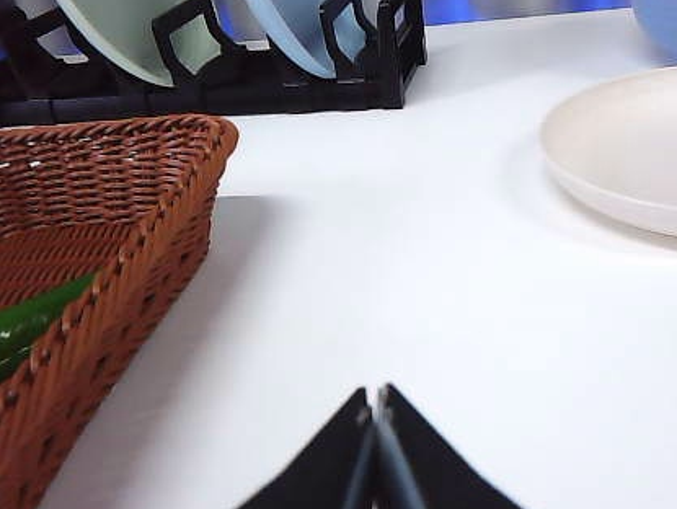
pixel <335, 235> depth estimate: 429mm.
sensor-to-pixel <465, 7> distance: 804mm.
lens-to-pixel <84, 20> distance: 593mm.
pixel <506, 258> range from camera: 376mm.
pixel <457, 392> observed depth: 297mm.
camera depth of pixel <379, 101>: 594mm.
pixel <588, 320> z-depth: 321mm.
